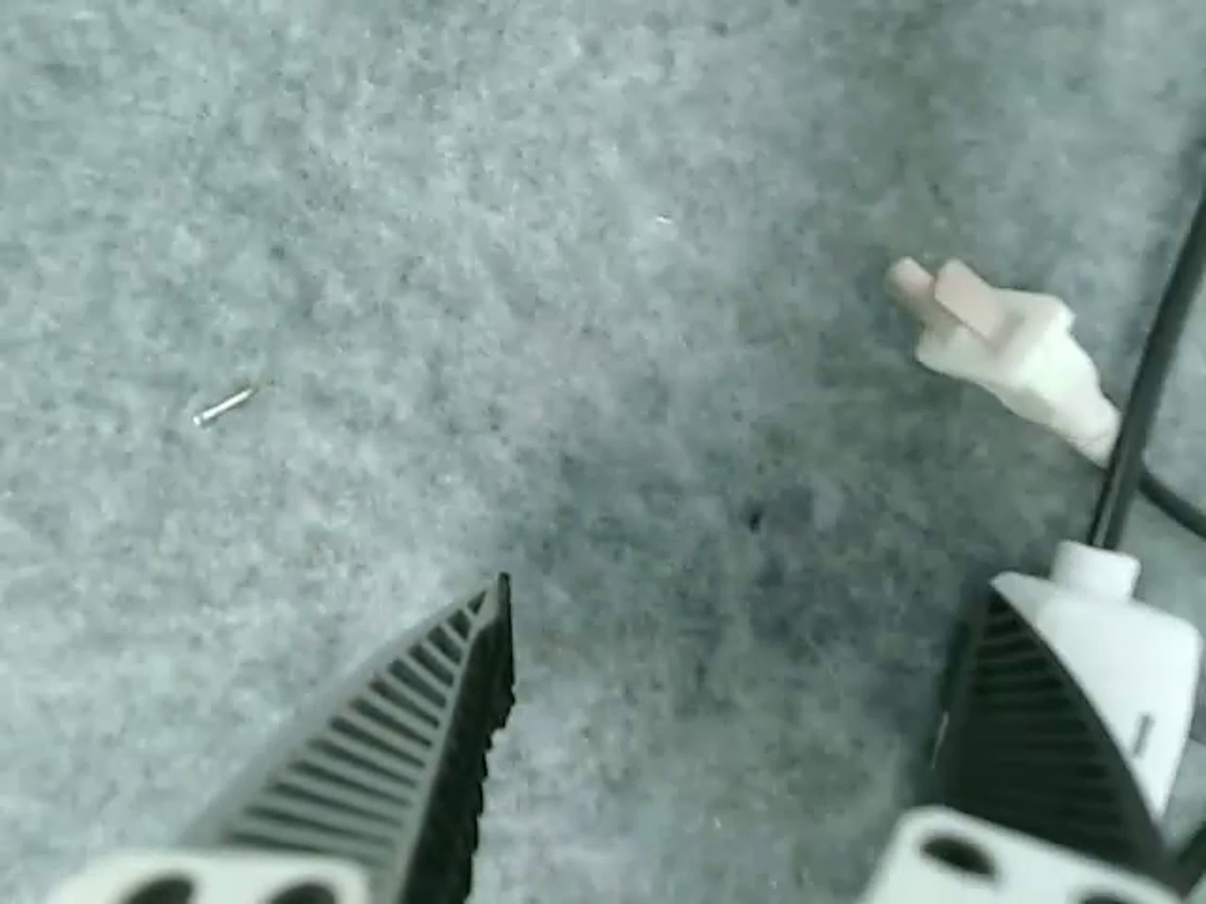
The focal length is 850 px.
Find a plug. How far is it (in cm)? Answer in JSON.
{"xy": [1003, 339], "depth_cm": 12.4}
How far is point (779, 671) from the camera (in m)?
0.146
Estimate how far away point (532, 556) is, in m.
0.139
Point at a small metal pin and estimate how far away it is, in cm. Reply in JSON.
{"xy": [240, 396], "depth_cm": 13.1}
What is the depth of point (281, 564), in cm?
13.5
